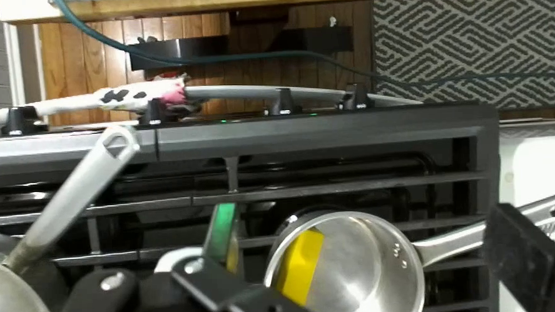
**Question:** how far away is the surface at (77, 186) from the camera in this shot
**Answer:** 37.1 cm from the camera.

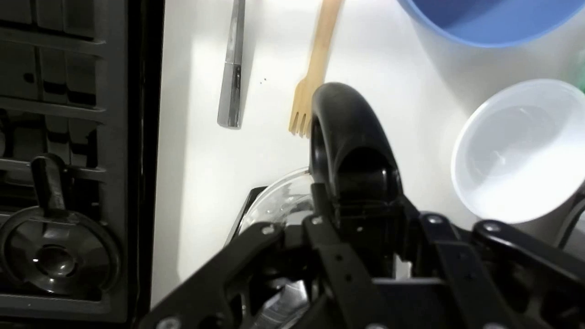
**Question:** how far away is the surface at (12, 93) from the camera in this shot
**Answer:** 29.4 cm from the camera.

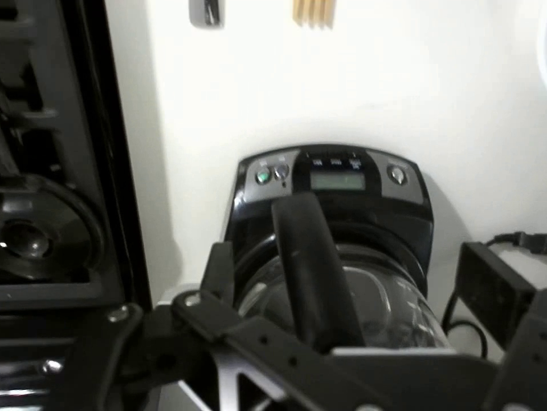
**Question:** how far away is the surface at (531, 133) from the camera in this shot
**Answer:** 32.0 cm from the camera.

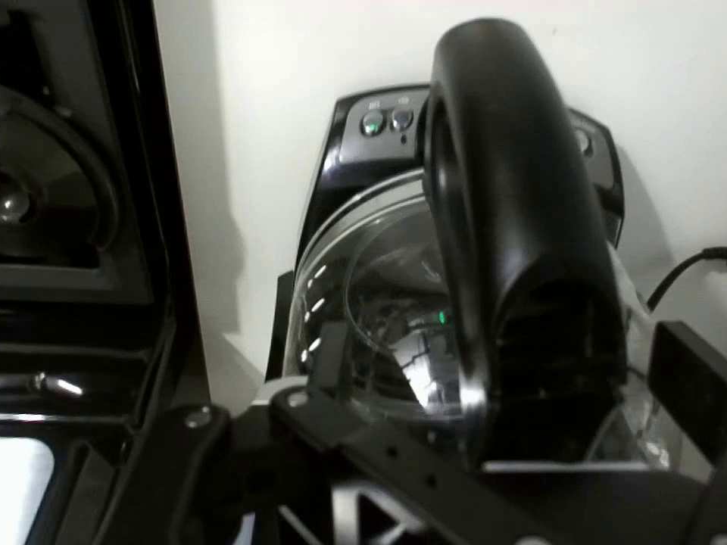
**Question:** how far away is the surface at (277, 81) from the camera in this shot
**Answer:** 27.3 cm from the camera.

